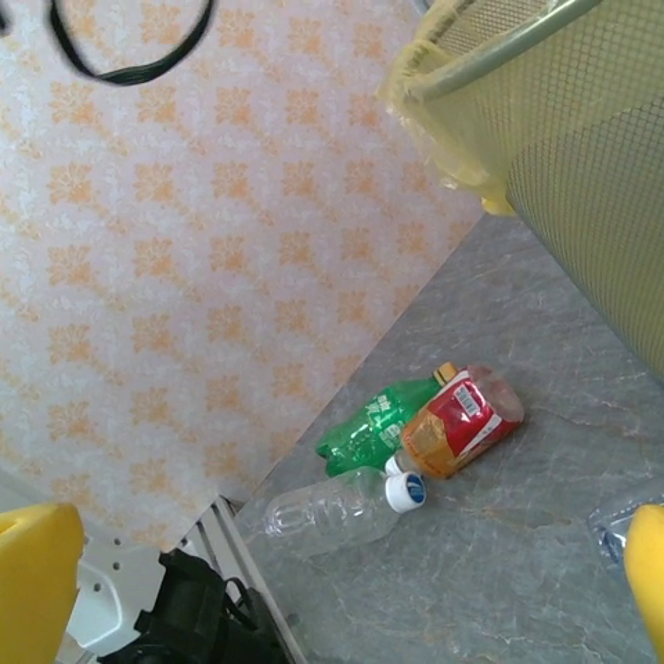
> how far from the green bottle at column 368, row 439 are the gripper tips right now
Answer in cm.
43.1
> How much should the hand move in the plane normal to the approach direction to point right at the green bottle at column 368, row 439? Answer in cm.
right: 1.3; down: 25.0
